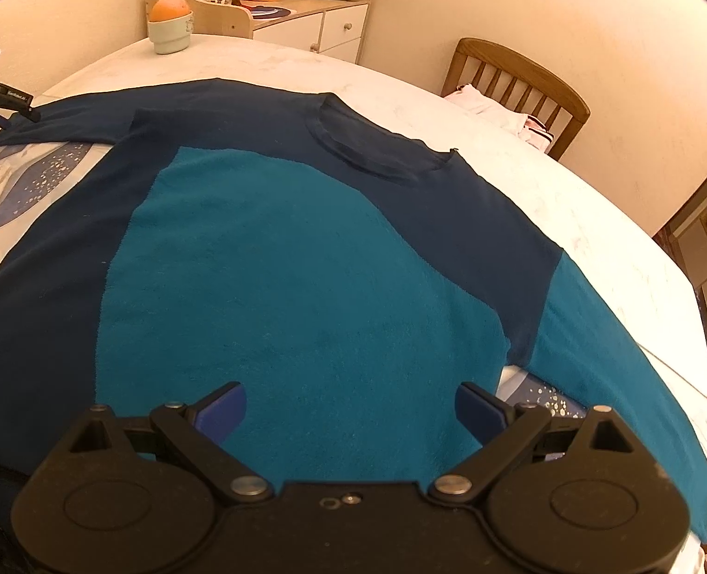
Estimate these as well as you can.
**does the camera sit more than 130cm from pixel column 612, row 85
[A] No [B] Yes**
[A]

**does the camera sit more than 9cm from pixel column 514, row 449
[A] No [B] Yes**
[A]

**does the camera sit more than 20cm from pixel column 440, row 114
[A] No [B] Yes**
[B]

**does the camera sit more than 40cm from pixel column 407, row 287
[A] Yes [B] No**
[B]

**does the camera sit more than 10cm from pixel column 393, row 253
[A] Yes [B] No**
[A]

**does the camera sit more than 70cm from pixel column 262, row 131
[A] Yes [B] No**
[B]

